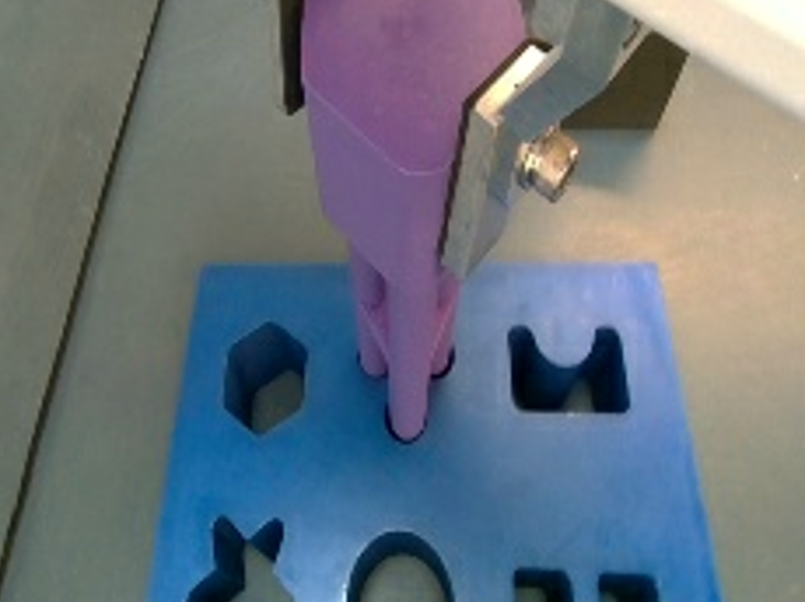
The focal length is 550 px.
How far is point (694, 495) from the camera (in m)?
0.22
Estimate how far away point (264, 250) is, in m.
0.35
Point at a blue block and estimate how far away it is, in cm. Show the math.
Pixel: (509, 488)
Edge pixels: (166, 488), (698, 488)
Apparent size = 698 - 166 = 532 px
Real size ≈ 22.6 cm
Distance = focal length · real size / apparent size = 550 · 22.6 / 532 = 23.4 cm
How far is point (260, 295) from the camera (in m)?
0.28
